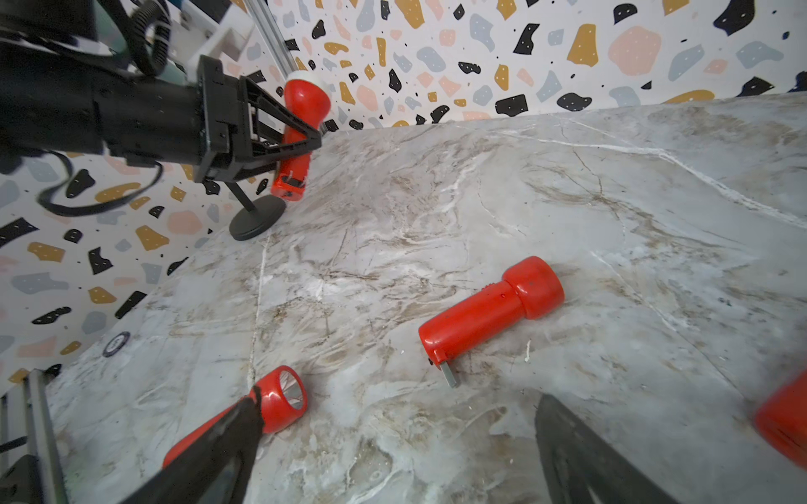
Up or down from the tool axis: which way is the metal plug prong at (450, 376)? Down
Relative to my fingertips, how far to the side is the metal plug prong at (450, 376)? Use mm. Right 41 millimetres
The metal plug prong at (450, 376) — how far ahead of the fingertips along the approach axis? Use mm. About 99 millimetres
